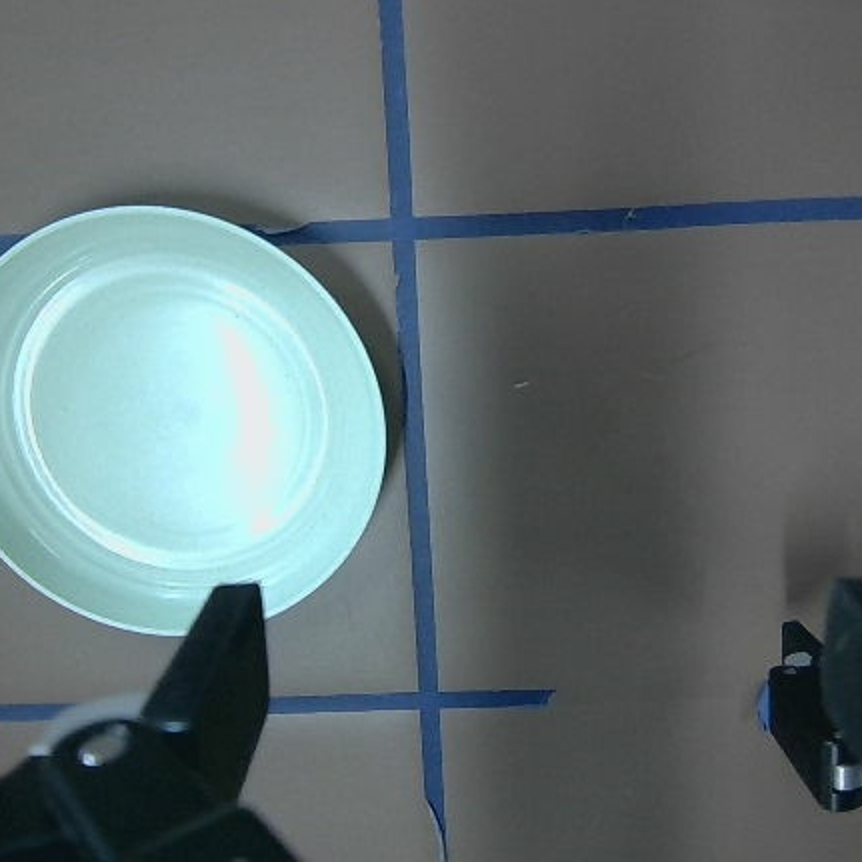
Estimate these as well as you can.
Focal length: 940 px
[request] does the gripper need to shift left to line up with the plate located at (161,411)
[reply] yes
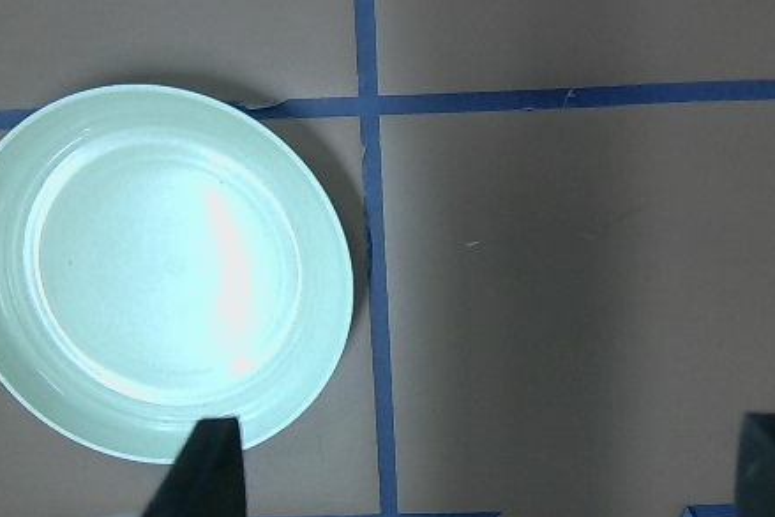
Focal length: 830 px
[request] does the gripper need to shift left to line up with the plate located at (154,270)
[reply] yes
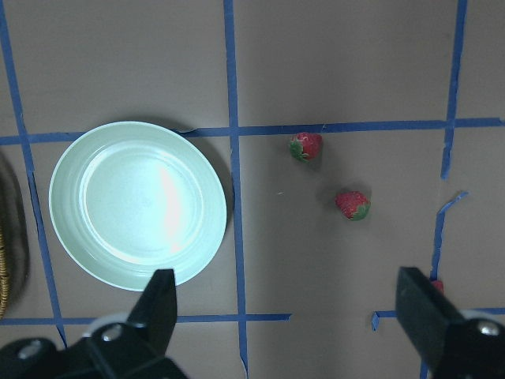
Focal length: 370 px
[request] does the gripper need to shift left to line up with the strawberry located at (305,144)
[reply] no
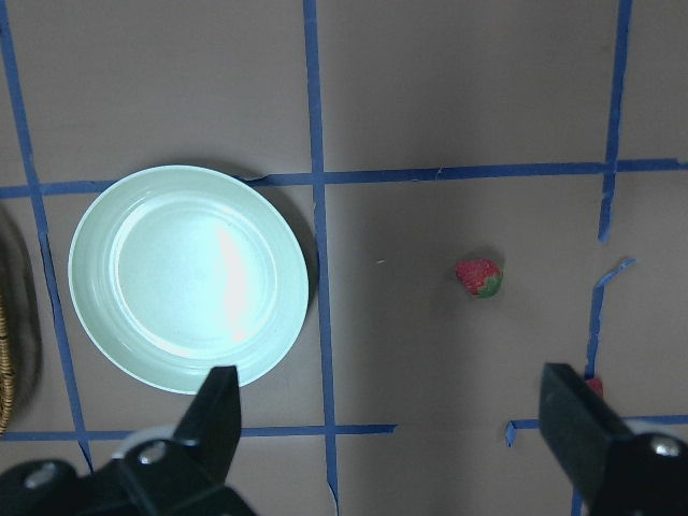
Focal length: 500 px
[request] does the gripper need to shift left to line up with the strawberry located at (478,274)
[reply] no
